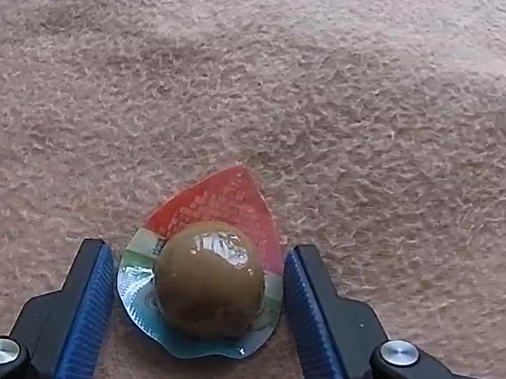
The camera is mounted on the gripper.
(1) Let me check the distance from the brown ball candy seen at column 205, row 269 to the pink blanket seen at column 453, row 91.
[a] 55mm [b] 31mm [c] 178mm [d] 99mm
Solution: d
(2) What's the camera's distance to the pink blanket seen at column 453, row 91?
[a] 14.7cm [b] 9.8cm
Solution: a
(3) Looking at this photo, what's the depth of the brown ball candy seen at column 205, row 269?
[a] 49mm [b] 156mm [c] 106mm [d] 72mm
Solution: c
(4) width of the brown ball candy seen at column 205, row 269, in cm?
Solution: 2.4cm
